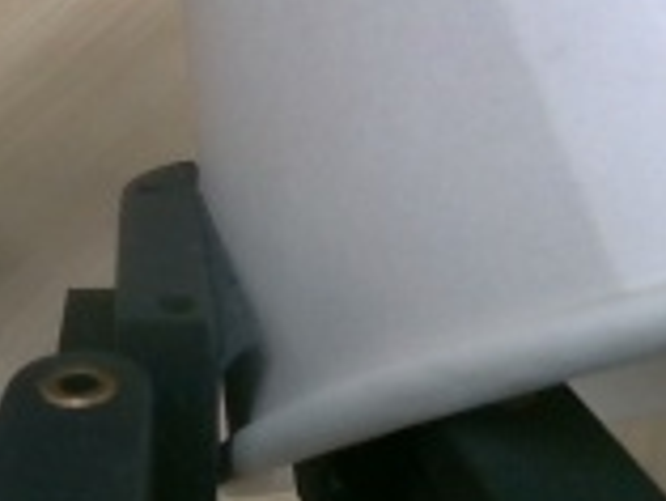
distance camera to point (69, 87) (cm) = 26.2
point (222, 188) camera range (cm) = 10.1
point (243, 61) observed depth (cm) = 9.7
far object point (57, 439) vs point (320, 14) = point (320, 14)
camera-to-point (137, 265) distance (cm) = 8.7
camera-to-point (201, 329) distance (cm) = 7.8
